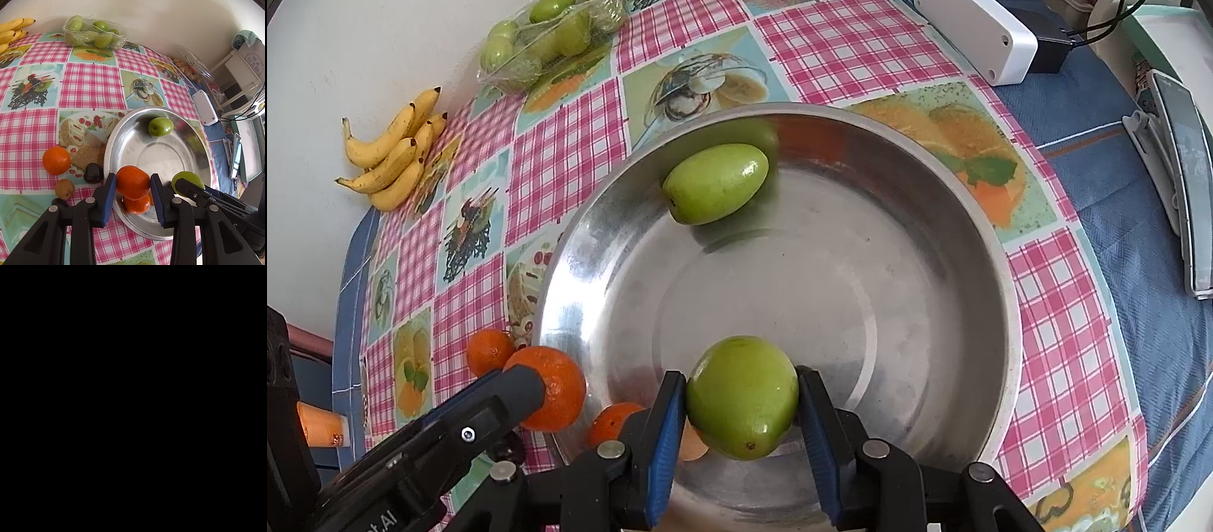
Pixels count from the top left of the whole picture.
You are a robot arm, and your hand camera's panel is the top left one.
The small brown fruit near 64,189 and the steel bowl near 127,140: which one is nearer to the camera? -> the small brown fruit
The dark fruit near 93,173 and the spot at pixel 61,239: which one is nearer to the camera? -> the spot at pixel 61,239
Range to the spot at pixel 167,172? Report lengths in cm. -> 22.1 centimeters
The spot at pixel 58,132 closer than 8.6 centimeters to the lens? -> nope
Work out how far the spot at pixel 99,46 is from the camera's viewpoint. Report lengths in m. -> 0.280 meters
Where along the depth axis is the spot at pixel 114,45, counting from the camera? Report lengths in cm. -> 28.7 centimeters
